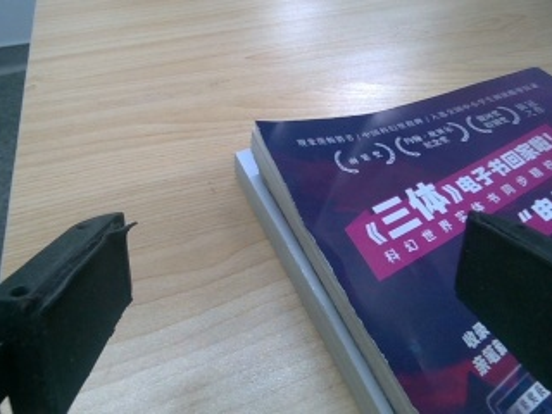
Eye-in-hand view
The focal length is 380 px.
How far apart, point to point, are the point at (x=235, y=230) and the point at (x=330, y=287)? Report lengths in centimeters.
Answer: Around 6.1 centimeters.
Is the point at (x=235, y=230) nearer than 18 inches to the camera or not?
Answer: Yes
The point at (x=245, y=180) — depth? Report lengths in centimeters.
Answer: That's 19.0 centimeters.
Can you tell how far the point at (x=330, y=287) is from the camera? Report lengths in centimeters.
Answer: It's 14.3 centimeters away.
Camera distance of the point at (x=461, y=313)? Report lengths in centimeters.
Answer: Estimated at 13.4 centimeters.
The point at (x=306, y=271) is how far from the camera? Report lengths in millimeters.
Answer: Close to 153 millimeters.
